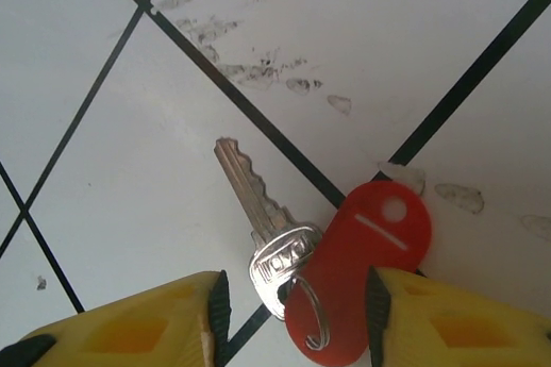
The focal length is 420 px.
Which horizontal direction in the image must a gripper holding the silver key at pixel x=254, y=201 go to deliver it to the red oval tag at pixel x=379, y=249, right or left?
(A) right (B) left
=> (A) right
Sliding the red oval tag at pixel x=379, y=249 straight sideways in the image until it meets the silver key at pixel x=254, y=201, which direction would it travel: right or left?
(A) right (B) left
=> (B) left
